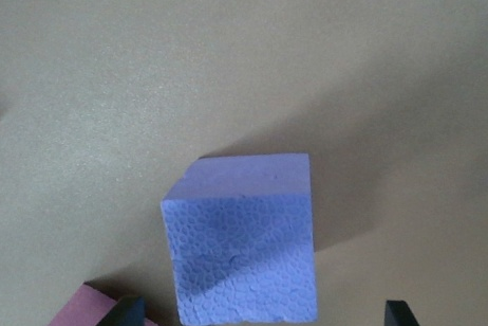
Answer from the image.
If a spotlight sweeping sideways lit the pink block at (72, 324) first and then the purple-blue matte foam cube at (237, 213), which way was it moving, left or right? Return JSON.
Answer:
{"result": "right"}
Which horizontal direction in the camera image points from the pink block at (72, 324) toward the purple-blue matte foam cube at (237, 213): right or left? Return JSON.
Answer:
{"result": "right"}
